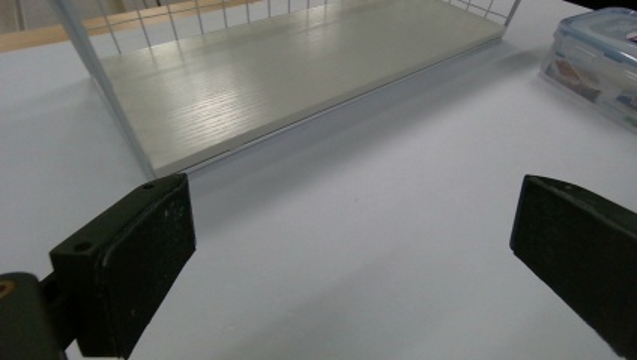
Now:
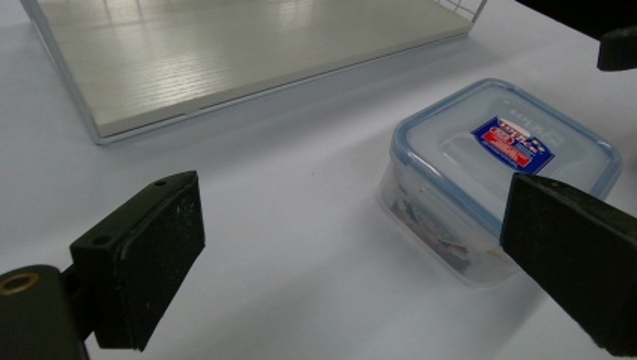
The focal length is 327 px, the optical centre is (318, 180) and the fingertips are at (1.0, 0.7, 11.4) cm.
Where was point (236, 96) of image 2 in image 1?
[277, 128]
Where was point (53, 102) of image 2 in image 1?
[113, 149]
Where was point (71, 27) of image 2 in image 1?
[125, 79]
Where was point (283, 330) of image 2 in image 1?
out of view
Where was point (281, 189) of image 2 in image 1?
[326, 216]
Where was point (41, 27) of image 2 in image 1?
[101, 81]
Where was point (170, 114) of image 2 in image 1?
[217, 152]
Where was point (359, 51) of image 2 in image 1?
[390, 71]
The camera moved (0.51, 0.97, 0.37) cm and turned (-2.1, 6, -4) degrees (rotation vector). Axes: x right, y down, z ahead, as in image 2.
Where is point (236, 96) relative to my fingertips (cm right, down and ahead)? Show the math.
Same point in image 1: (277, 128)
Lens distortion: small
Corrected for the turn = (277, 128) rotated by (2.1, -6, 4) degrees = (246, 111)
Disparity in y = 111 - 96 = 15 px
Pixels from centre = 111 - 180 = -69 px
Depth = (focal length * move down - pixels from centre * move ahead) / disparity = (327 * 0.97 - (-69) * 0.37) / 15 = (317.19 - (-25.53)) / 15 = 342.72 / 15 = 22.8 cm
Right of the camera = (x - centre x) * depth / focal length = (236 - 318) * 22.8 / 327 = -5.7 cm
Down from the camera = (y - centre y) * depth / focal length = (96 - 180) * 22.8 / 327 = -5.9 cm
Offset = (right, down, depth) - fingertips = (-5.7, -5.9, 22.8) - (1.0, 0.7, 11.4) = (-6.7, -6.6, 11.4) cm
Between the fingers? no
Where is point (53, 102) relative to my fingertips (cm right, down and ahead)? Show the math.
Same point in image 1: (113, 149)
Lens distortion: small, but there's too little parallax to triangulate reliably
Depth by eye ≈ 21.0 cm
Right of the camera ≈ -17.2 cm
Down from the camera ≈ -5.0 cm
Offset = (right, down, depth) - fingertips = (-17.2, -5.0, 21.0) - (1.0, 0.7, 11.4) = (-18.2, -5.7, 9.6) cm
Between the fingers? no
